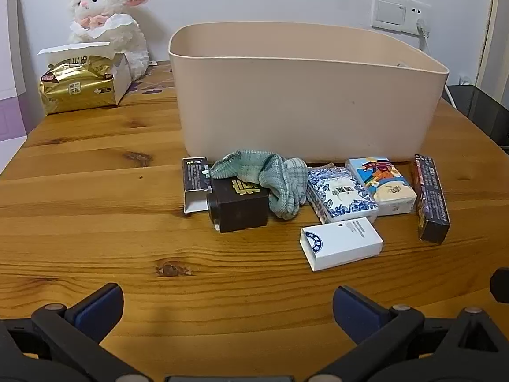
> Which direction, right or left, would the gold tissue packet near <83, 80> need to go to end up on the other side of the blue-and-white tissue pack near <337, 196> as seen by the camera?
Right.
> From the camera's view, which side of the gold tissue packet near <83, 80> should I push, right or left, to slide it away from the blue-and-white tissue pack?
Right.
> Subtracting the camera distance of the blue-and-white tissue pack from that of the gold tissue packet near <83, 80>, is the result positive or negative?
Positive.
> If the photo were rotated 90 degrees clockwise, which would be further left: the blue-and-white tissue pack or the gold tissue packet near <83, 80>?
The blue-and-white tissue pack.
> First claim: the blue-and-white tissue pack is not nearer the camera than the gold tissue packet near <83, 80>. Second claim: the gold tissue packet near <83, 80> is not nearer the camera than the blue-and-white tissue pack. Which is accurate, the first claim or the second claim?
The second claim.
